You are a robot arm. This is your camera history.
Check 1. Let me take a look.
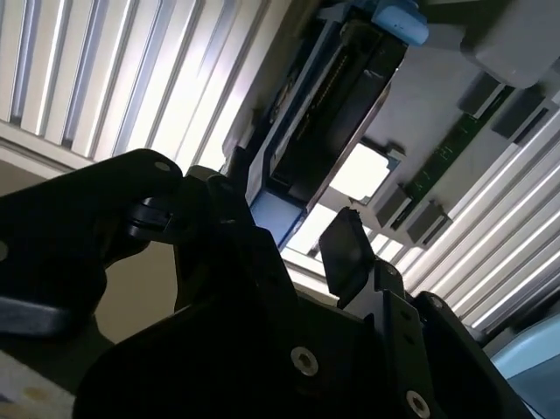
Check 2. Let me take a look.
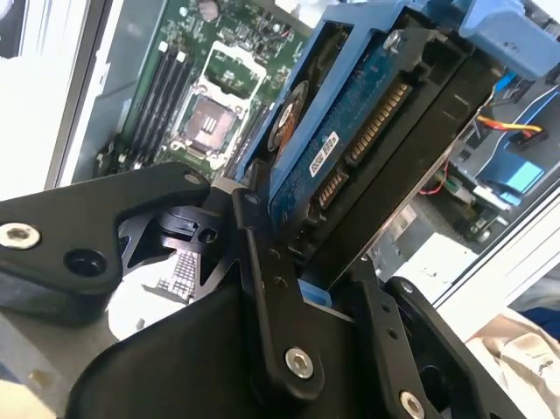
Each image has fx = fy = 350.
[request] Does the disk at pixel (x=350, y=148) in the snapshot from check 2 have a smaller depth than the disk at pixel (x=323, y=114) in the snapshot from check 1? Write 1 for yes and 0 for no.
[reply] 1
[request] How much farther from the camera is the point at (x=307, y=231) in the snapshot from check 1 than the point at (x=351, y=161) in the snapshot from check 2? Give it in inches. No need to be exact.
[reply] 9 inches
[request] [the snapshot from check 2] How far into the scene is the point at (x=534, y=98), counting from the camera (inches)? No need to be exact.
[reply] 12 inches
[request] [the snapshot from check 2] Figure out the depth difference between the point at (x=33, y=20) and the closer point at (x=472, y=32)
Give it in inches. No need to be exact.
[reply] 13 inches
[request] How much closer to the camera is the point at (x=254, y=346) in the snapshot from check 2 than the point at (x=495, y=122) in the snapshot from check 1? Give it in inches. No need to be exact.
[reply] 8 inches
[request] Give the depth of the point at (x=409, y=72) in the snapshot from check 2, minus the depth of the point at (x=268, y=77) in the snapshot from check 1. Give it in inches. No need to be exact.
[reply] -7 inches
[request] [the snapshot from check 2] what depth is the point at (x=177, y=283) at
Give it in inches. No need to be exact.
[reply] 22 inches
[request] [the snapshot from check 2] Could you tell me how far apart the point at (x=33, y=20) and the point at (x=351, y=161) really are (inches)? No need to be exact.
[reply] 19 inches
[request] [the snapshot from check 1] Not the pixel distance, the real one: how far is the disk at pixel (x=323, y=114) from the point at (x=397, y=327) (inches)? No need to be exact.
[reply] 3 inches
